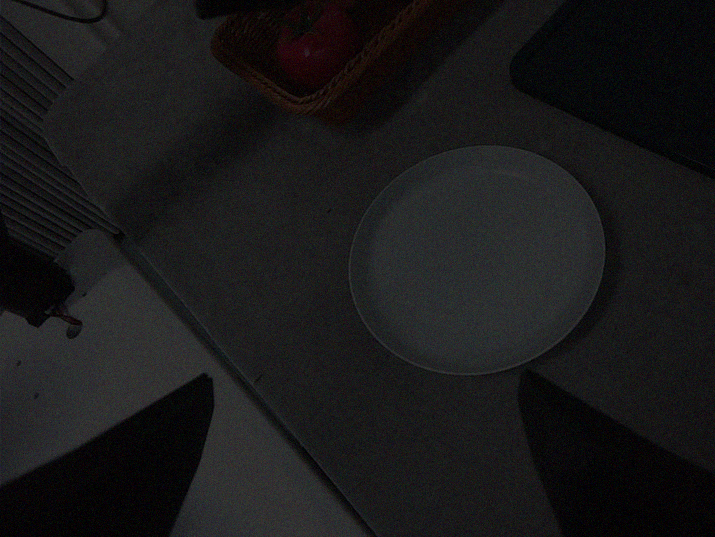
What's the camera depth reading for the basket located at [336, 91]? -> Relative to the camera, the basket located at [336, 91] sits at a depth of 42.7 cm.
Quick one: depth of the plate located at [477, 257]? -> The camera sees the plate located at [477, 257] at a depth of 38.1 cm.
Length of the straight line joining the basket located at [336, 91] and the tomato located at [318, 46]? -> The basket located at [336, 91] and the tomato located at [318, 46] are 5.5 cm apart.
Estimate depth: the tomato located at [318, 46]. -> The distance between the lens and the tomato located at [318, 46] is 44.9 cm.
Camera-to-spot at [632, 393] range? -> Along the camera's viewing axis, the spot at [632, 393] is 31.1 cm out.
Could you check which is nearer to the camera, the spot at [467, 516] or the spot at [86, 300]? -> From the camera's viewpoint, the closer of the spot at [467, 516] and the spot at [86, 300] is the spot at [467, 516].
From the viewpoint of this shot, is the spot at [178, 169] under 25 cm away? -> No.
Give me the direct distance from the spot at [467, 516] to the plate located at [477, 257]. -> The straight-line distance between the spot at [467, 516] and the plate located at [477, 257] is 17.6 cm.
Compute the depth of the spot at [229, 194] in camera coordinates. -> Measured from the camera, the spot at [229, 194] is 50.8 cm away.
